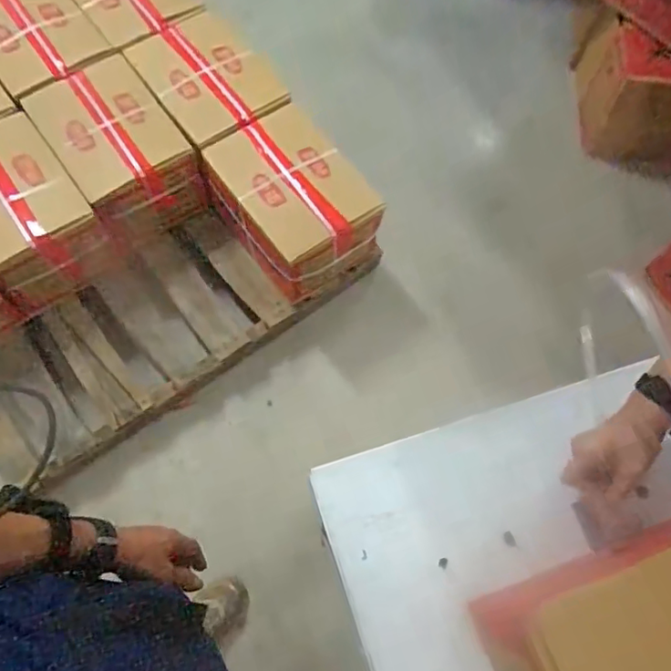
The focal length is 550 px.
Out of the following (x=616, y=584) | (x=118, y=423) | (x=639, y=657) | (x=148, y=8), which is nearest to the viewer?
(x=639, y=657)

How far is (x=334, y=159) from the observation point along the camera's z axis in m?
1.383

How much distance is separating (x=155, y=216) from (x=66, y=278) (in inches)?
10.27

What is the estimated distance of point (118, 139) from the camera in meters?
1.384

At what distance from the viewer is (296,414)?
4.744 feet

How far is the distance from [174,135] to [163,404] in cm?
67.3

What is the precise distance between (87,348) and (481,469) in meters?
1.055

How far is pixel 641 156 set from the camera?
1.717m

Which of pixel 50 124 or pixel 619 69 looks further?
pixel 619 69

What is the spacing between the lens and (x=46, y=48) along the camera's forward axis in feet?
4.801

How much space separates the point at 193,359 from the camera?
4.607 feet

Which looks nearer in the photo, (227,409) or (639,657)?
(639,657)

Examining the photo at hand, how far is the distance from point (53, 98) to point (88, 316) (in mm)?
512

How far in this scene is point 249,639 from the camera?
123.7 centimetres

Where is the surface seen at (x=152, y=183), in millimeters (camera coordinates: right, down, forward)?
(-436, -354, 1345)

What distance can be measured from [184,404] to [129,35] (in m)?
0.998

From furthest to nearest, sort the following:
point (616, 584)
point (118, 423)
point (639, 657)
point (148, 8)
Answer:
1. point (148, 8)
2. point (118, 423)
3. point (616, 584)
4. point (639, 657)

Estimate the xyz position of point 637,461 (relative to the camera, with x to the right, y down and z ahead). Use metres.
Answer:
(0.341, 0.145, 0.617)

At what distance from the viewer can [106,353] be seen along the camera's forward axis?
1.365 metres

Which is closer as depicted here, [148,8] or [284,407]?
[284,407]

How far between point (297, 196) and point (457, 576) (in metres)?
0.956

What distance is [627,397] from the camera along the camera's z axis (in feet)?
2.125

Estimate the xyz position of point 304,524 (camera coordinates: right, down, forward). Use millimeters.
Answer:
(-82, 497, 1391)
